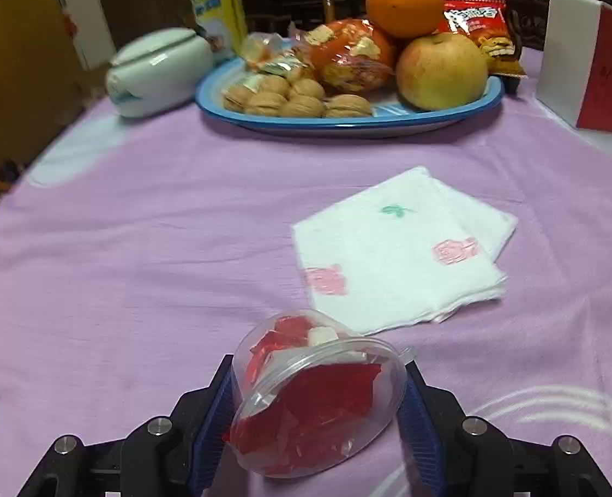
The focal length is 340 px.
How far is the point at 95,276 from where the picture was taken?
0.584ft

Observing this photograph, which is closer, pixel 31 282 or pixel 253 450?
pixel 253 450

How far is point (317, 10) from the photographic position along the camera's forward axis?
111.10 inches

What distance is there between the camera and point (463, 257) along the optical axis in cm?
14.6

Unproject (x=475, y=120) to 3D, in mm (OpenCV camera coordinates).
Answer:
(145, -114, 250)

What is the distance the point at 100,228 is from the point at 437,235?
219mm

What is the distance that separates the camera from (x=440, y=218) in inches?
6.47

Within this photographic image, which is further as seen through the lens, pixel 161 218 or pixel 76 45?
pixel 76 45

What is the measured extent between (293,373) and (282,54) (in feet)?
1.253

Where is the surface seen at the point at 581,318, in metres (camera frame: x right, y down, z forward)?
(0.131, 0.030, 0.117)

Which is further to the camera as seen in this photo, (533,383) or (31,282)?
(31,282)

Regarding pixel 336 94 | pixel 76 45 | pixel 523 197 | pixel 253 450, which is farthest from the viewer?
pixel 76 45

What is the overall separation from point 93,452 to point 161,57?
1.226 ft

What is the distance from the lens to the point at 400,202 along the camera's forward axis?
0.572 ft

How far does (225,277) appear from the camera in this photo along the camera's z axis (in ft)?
0.536

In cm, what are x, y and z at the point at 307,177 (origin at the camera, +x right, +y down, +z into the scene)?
(0.1, -4.6, 21.1)

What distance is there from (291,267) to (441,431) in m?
0.107

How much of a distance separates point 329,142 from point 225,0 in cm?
28.2

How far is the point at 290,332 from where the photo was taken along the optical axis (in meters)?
0.102

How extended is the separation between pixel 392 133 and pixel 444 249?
0.113 meters

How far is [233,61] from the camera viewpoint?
0.374 metres

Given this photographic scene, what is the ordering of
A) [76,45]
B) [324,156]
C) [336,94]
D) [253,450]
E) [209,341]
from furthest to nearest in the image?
[76,45], [336,94], [324,156], [209,341], [253,450]

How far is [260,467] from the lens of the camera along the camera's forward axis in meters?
0.087
